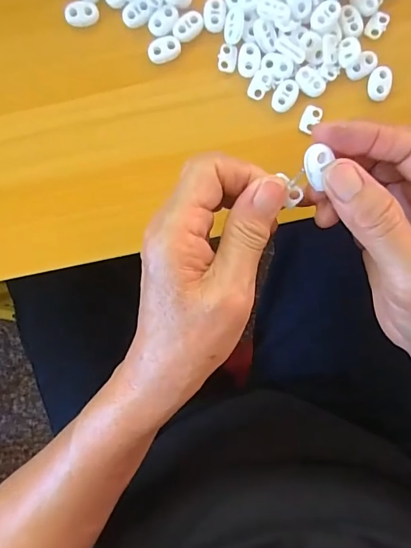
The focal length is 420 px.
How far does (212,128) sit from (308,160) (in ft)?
0.388

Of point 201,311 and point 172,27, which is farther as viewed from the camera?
point 172,27

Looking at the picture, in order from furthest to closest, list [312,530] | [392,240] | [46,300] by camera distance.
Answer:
1. [46,300]
2. [312,530]
3. [392,240]

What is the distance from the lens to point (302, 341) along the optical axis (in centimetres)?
38.5

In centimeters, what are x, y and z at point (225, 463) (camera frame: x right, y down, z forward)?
(1.6, 15.5, 34.2)

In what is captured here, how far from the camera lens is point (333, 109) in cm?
29.3

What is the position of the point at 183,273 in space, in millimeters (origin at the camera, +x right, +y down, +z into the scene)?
(-11, 0, 198)

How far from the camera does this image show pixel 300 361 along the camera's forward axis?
38.9cm

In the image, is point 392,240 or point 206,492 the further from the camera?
point 206,492

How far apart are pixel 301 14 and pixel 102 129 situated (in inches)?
6.05

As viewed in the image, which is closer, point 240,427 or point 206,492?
point 206,492

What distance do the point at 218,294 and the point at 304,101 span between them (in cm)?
17.2

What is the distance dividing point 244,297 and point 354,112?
17.8cm

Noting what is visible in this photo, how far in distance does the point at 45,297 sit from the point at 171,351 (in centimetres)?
24.8

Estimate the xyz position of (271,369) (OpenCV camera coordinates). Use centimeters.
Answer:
(6.9, 10.0, 43.9)

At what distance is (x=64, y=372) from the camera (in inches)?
16.49

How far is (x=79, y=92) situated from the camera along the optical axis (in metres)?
0.290

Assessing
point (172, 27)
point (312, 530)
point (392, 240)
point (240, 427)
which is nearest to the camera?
point (392, 240)

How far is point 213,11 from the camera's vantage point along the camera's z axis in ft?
0.935

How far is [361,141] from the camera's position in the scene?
19.3 cm

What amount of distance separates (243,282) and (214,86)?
0.164 meters

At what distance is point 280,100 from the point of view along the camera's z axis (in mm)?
289

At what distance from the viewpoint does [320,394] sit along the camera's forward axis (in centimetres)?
36.6
